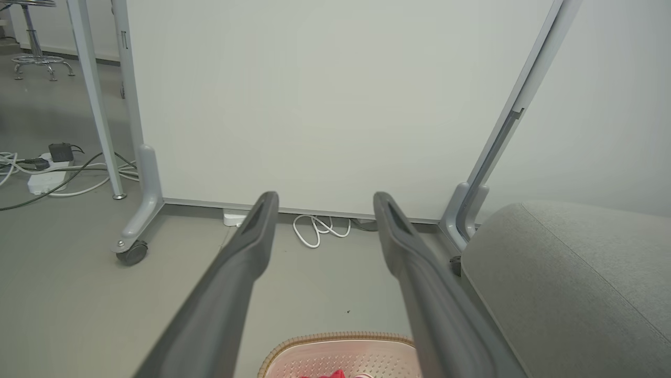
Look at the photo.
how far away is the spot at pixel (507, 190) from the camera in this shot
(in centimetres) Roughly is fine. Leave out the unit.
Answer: 87
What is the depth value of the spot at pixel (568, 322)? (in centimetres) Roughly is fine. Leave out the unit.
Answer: 39
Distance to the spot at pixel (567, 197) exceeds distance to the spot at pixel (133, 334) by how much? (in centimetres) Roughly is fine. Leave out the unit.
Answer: 43
